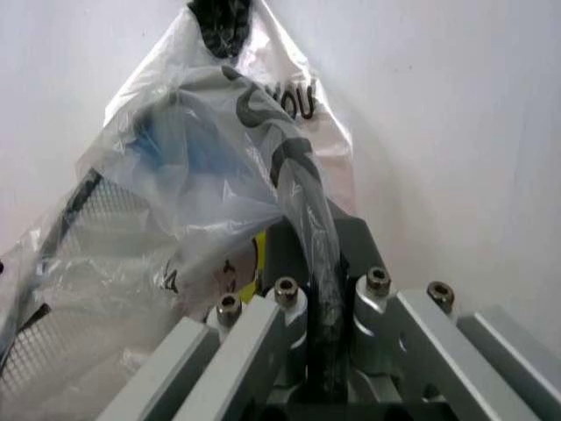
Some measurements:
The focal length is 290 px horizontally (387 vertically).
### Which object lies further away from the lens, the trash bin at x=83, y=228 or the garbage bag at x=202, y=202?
trash bin

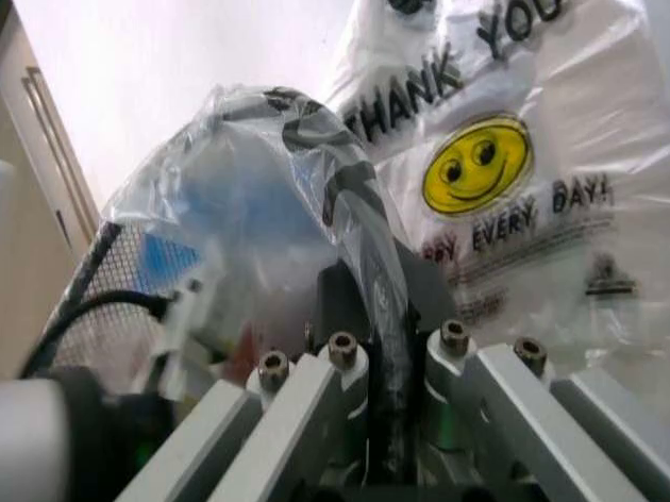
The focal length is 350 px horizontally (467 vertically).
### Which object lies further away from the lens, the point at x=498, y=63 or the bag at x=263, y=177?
point at x=498, y=63

